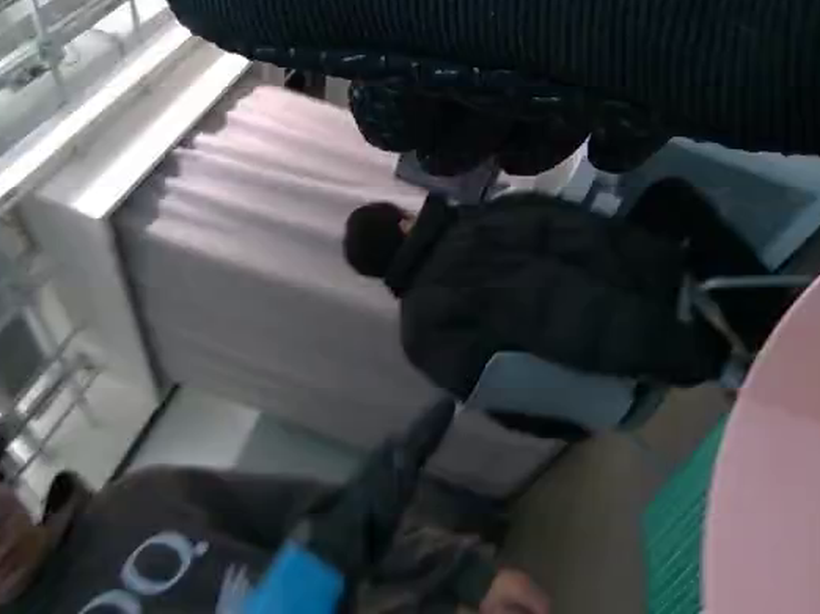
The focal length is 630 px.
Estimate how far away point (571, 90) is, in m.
0.071
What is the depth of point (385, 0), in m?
0.072
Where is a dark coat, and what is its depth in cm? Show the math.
Position in the image: (528, 272)
Opposite edges: (400, 300), (679, 283)
Apparent size = sqrt((679 - 400)**2 + (300 - 283)**2) = 280 px
Real size ~ 55.3 cm
Distance = focal length * real size / apparent size = 630 * 55.3 / 280 = 124.4 cm
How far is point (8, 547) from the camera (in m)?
0.638
